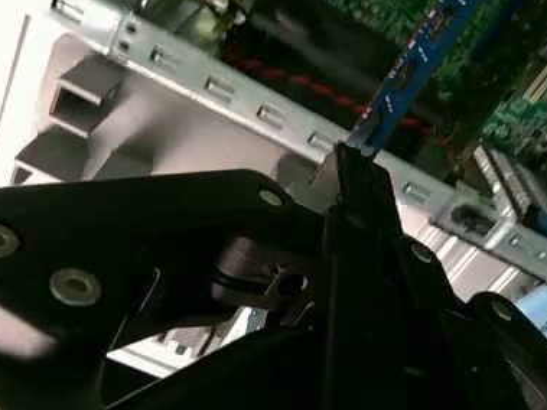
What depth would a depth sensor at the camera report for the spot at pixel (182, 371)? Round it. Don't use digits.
Eight centimetres.
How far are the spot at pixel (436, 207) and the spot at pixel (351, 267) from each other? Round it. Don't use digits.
Fourteen centimetres.
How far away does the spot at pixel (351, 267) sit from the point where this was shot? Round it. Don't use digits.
Ten centimetres.
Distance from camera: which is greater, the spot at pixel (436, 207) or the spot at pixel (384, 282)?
The spot at pixel (436, 207).
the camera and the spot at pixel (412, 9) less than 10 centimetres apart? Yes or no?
No.
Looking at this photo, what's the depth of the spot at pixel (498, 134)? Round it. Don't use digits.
Thirty-eight centimetres.
